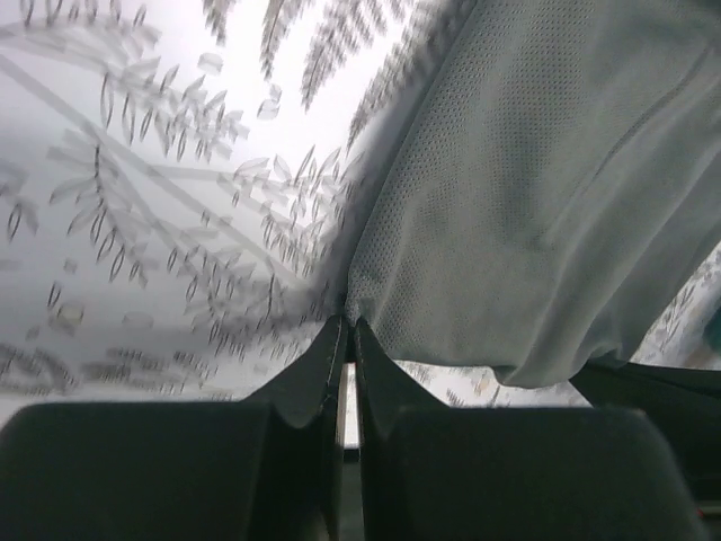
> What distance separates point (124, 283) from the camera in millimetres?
116 mm from the camera.
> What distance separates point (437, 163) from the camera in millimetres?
136 mm from the camera.
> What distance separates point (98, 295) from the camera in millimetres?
114 mm from the camera.
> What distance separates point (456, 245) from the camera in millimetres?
158 mm from the camera.
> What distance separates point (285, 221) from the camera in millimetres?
129 mm from the camera.
